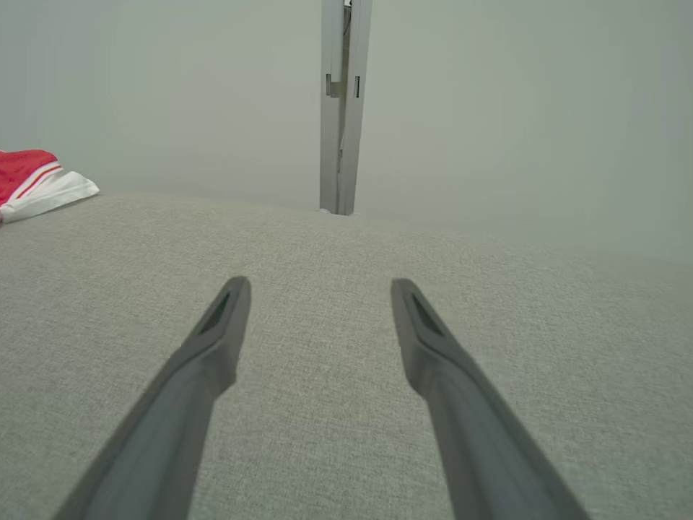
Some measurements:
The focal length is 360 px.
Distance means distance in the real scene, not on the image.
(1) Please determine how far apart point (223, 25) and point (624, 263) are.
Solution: 0.698 meters
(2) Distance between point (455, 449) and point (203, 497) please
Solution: 0.158 meters
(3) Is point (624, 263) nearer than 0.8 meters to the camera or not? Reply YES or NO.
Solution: YES
